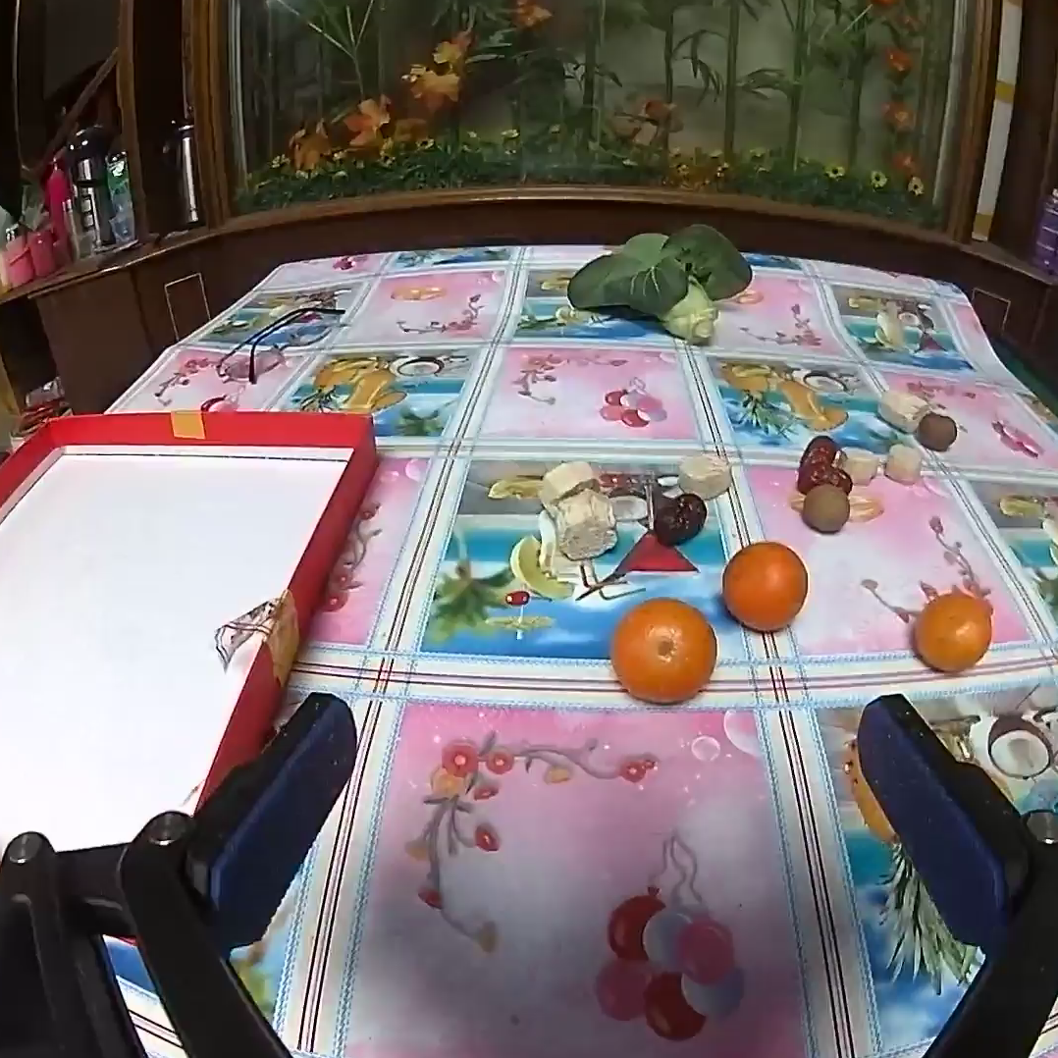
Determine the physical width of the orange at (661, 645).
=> 3.5 cm.
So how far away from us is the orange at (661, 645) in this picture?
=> 18.7 cm.
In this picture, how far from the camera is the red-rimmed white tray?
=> 20.9 cm.
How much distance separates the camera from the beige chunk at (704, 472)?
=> 28.4 cm.
